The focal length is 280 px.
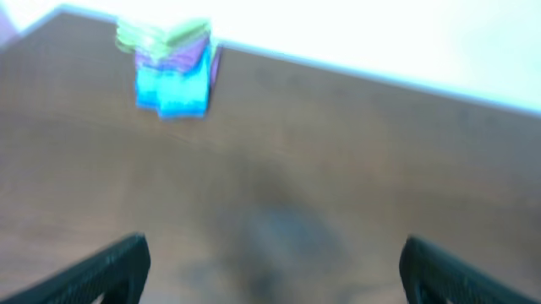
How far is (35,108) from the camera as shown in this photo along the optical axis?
1.550ft

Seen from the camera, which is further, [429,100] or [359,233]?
[429,100]

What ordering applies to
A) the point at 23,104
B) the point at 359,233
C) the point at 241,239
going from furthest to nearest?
the point at 23,104, the point at 359,233, the point at 241,239

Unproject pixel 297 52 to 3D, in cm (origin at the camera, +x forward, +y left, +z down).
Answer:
(73.6, -6.9, -26.8)

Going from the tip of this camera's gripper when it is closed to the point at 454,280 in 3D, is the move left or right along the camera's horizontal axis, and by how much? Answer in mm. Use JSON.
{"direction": "right", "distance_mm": 46}

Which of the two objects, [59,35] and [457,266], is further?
[59,35]

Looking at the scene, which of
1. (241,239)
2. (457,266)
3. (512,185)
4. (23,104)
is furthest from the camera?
(512,185)

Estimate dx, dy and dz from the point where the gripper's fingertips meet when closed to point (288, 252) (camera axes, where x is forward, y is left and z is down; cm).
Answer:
(30.5, -2.5, 11.3)

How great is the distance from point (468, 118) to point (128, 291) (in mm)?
823

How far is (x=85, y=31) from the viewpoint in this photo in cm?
62.6

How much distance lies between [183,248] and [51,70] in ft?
1.497

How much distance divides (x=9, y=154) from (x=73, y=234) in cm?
17.8

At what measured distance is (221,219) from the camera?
1.353ft

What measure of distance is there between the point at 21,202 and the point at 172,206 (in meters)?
0.199

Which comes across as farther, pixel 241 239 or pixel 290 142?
pixel 290 142

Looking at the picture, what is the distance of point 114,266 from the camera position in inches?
2.96

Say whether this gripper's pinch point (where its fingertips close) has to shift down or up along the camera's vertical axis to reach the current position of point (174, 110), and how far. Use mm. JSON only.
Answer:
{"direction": "up", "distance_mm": 113}

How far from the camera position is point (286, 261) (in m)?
0.392

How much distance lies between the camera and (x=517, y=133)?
0.692m

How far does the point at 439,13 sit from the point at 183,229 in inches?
28.29

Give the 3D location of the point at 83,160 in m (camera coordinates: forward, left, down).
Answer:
(0.429, 0.298, 0.013)

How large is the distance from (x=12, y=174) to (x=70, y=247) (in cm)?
15.5

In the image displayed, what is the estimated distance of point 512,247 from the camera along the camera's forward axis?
1.558 feet

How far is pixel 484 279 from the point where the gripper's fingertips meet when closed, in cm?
6.0

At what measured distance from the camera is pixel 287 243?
0.408 meters

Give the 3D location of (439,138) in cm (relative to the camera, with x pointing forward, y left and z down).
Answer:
(62.1, -38.2, -3.1)

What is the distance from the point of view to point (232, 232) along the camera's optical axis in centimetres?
40.4
